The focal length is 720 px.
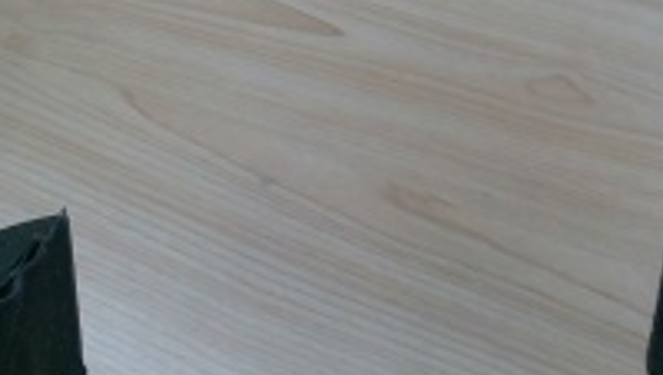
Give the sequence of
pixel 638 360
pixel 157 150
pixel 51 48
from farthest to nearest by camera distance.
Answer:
pixel 51 48 > pixel 157 150 > pixel 638 360

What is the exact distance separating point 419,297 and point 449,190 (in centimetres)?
3.6

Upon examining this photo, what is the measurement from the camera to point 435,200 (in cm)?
21.4

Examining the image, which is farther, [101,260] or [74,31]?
[74,31]

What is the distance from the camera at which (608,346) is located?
0.192 m

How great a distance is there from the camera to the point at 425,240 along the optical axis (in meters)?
0.207

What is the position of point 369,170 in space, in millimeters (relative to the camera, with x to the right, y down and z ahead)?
(11, -5, 219)

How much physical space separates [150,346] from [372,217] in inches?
2.84

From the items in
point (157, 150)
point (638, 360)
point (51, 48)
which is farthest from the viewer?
point (51, 48)

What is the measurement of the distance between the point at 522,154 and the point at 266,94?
0.270 feet

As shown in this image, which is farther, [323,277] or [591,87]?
[591,87]

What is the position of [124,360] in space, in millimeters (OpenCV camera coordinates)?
(-55, 46, 187)

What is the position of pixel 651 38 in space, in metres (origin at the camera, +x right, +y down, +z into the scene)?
(0.108, -0.050, 0.248)

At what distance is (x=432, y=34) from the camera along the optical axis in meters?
0.248

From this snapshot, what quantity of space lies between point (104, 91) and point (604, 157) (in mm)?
159

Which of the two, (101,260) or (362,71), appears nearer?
(101,260)

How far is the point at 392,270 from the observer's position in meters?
0.202

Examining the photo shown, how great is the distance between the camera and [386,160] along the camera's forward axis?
221 mm

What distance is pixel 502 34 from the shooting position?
248 millimetres

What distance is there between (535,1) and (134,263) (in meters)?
0.163

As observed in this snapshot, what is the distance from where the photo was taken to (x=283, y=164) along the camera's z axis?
220mm

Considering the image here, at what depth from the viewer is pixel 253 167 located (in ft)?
0.718
